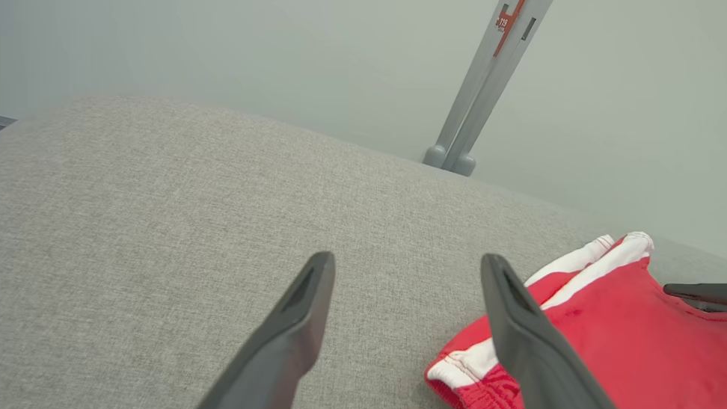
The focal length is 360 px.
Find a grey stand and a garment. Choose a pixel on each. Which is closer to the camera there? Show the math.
Grey stand: pixel (486, 78), depth ≈ 63.9 cm
Garment: pixel (636, 354), depth ≈ 26.4 cm
Depths: 26.4 < 63.9
Closer: garment
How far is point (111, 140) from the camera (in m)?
0.284
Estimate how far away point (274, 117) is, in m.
0.674
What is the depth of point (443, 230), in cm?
32.3
